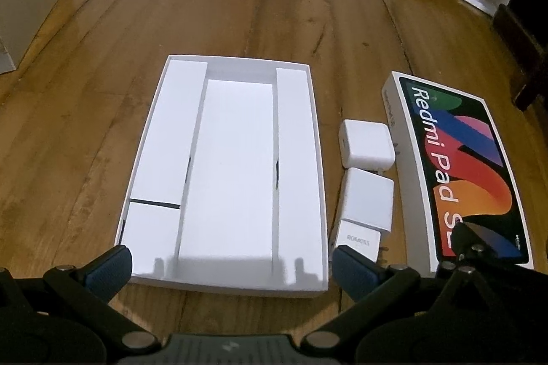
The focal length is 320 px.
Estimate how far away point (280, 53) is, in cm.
42.1
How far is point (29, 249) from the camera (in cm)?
26.7
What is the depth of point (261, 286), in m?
0.230
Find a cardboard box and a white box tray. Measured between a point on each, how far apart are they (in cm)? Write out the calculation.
Cardboard box: at (453, 168), depth ≈ 28.3 cm
White box tray: at (224, 204), depth ≈ 29.7 cm
Gap across the image ≈ 25.4 cm
Depth gap = 29.7 - 28.3 = 1.4 cm
Total distance = sqrt(gap across the image^2 + depth gap^2) = sqrt(25.4^2 + 1.4^2) = 25.4 cm
